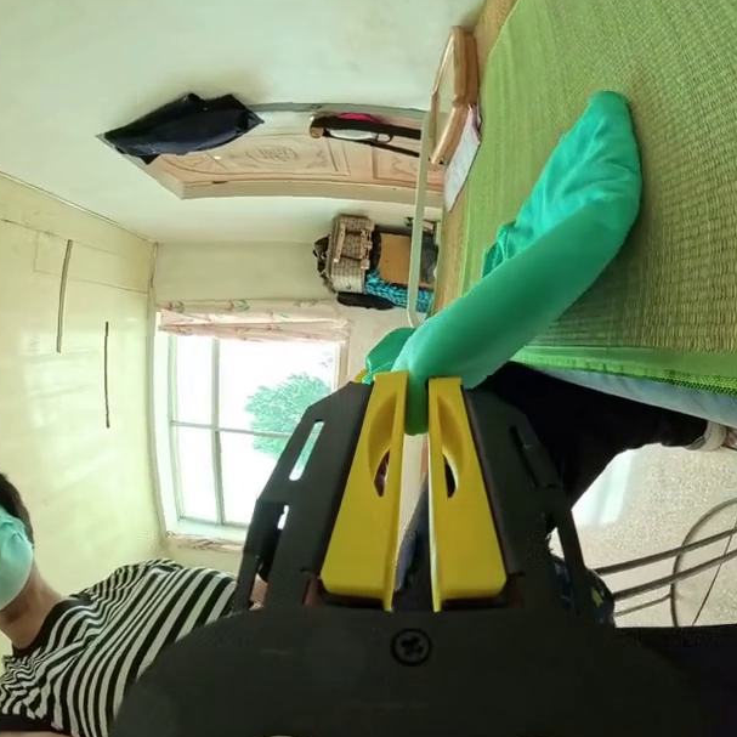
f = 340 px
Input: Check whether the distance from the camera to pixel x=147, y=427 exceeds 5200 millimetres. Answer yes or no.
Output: no
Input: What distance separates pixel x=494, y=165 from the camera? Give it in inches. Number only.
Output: 25.3
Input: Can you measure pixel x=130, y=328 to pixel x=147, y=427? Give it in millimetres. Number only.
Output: 1229
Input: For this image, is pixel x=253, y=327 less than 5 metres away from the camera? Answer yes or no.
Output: yes
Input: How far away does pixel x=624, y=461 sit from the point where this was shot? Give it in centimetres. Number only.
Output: 87.0
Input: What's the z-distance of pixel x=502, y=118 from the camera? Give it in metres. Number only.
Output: 0.596
